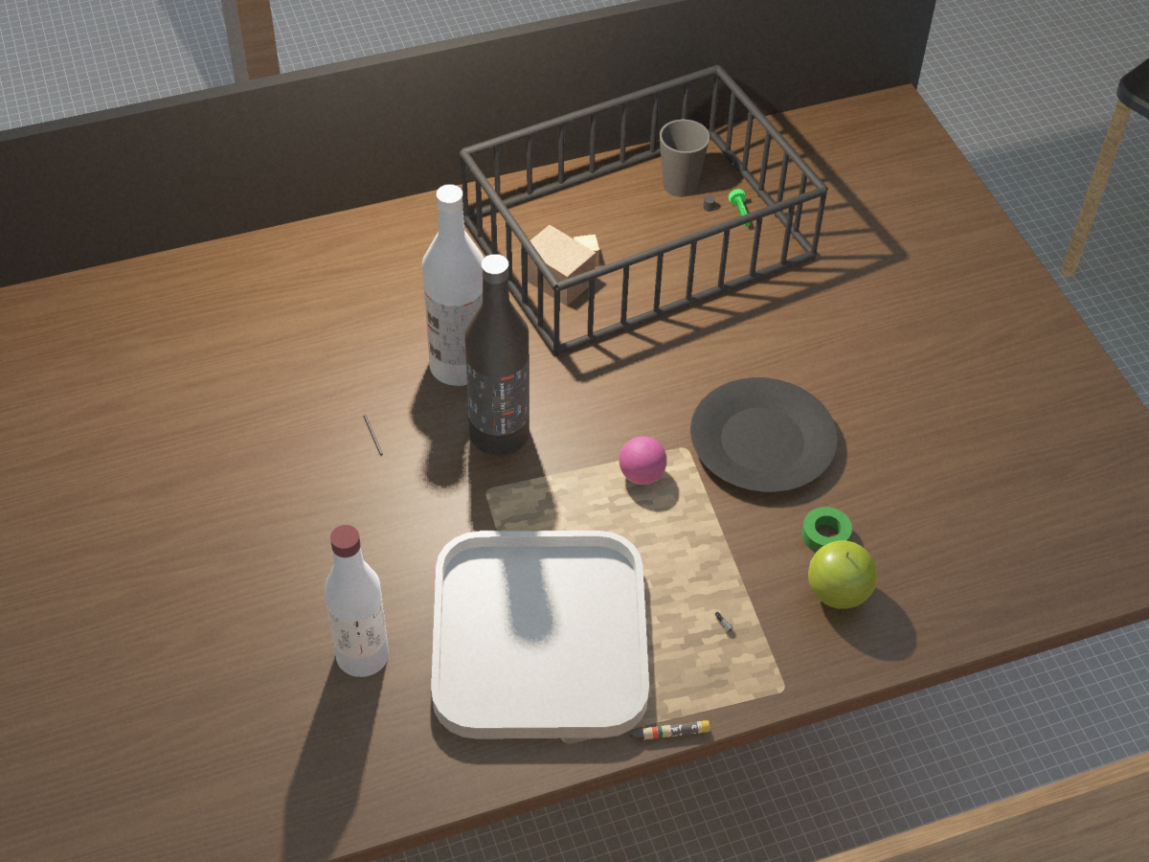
For this image, determine the depth of the bolt located at [738, 201]. 2.42 meters
Range to the cup located at [683, 155]? 2.37 meters
Please compute the straight-line distance between the bolt located at [738, 201] and the marker located at [672, 730]. 0.85 meters
Seen from the camera, which is farther off, the marker located at [672, 730] or the spot at pixel [616, 1]? The spot at pixel [616, 1]
What is the distance between the bottle located at [355, 607] and the spot at pixel [623, 719], measured point to point? 0.32 meters
Estimate how far from the lens the spot at pixel [499, 671] is. 1.94 meters
Estimate the camera's range to the bottle located at [355, 607]. 1.83 meters
Find the distance between the spot at pixel [623, 719] and the camera. 1.88 meters
